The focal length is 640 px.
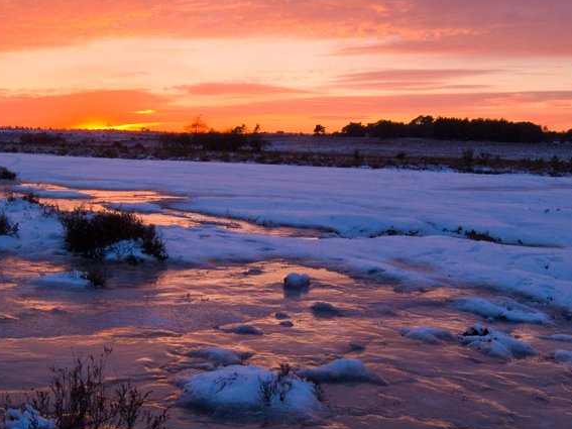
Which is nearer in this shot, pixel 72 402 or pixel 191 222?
pixel 72 402

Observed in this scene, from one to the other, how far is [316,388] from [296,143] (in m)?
57.9

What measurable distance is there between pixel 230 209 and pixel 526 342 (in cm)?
1017

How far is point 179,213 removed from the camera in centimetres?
1537

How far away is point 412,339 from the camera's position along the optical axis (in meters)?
6.61

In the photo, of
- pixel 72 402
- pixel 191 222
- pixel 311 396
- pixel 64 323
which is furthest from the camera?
pixel 191 222

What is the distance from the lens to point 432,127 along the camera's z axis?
69.3 m

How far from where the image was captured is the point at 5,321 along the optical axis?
6.38 metres

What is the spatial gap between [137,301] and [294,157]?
32.7 m

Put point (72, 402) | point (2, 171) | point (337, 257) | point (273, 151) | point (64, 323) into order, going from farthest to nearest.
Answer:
point (273, 151) → point (2, 171) → point (337, 257) → point (64, 323) → point (72, 402)

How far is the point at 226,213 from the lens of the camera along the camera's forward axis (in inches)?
611

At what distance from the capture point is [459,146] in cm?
5729

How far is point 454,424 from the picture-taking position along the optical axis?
466 centimetres

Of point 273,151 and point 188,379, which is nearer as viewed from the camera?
point 188,379

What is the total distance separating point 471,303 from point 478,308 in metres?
0.17

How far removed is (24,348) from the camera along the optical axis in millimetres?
5603

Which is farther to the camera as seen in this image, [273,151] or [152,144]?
[152,144]

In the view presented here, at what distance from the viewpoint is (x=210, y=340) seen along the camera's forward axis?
20.3 ft

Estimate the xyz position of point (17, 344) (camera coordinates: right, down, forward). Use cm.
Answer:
(-242, 117, 570)

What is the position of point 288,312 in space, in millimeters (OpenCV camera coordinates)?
(22, 1120, 7336)

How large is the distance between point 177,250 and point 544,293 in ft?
18.3

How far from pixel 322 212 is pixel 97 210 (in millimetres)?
5291

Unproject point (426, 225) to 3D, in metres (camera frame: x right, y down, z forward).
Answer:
(3.07, 0.25, 14.17)
